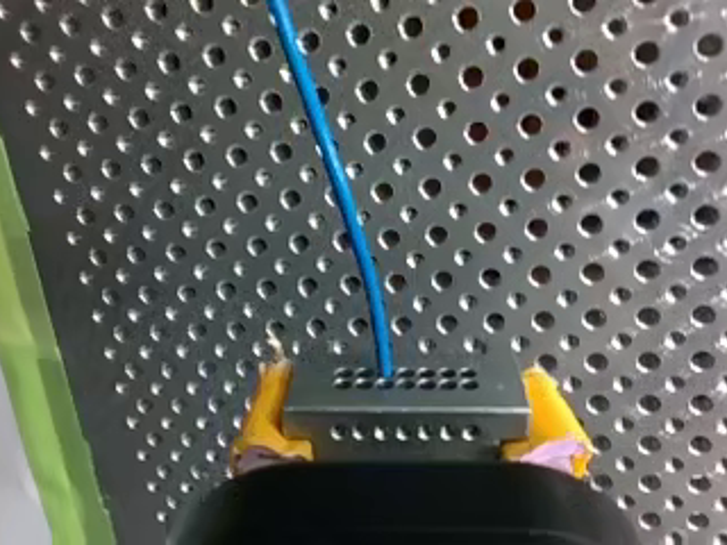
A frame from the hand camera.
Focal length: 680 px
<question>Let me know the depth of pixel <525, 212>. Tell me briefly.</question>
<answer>I'd estimate 0.27 meters.</answer>
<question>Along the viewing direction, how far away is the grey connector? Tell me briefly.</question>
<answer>It's about 0.11 meters away.</answer>
